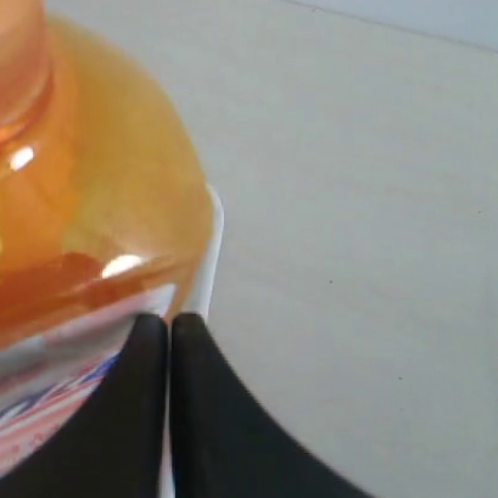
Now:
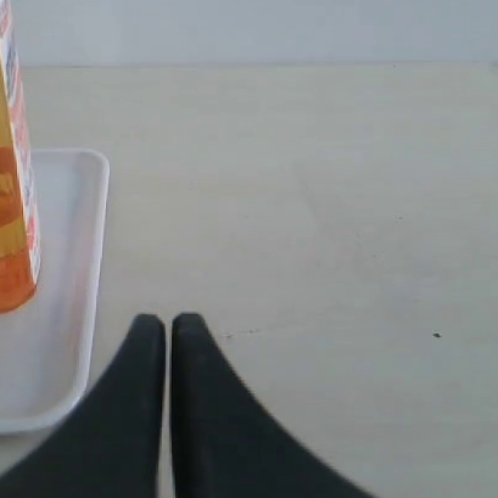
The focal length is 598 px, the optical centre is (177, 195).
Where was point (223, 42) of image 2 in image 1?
[423, 6]
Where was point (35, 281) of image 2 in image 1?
hidden
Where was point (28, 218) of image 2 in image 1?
hidden
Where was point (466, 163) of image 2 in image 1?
out of view
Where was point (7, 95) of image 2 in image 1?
hidden
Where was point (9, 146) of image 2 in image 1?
hidden
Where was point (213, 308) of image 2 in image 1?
out of view
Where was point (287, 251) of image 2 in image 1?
[447, 473]
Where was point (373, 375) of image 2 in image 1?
out of view
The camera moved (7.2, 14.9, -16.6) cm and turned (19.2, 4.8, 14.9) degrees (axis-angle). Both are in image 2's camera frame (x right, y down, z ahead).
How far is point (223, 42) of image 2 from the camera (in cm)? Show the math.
In image 1: (423, 6)
Lens distortion: small
Without the rotation = (423, 6) rotated by (-19.2, -4.8, -14.9) degrees = (327, 167)
Disparity in y = 167 - 42 = 125 px
Pixels from centre = 167 - 195 = -28 px
Depth = (focal length * move down - pixels from centre * move ahead) / disparity = (598 * 14.9 - (-28) * (-16.6)) / 125 = (8910.2 - 464.8) / 125 = 8445.4 / 125 = 67.6 cm
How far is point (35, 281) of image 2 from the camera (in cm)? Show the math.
In image 1: hidden, so can't triangulate
Depth ~ 37.2 cm
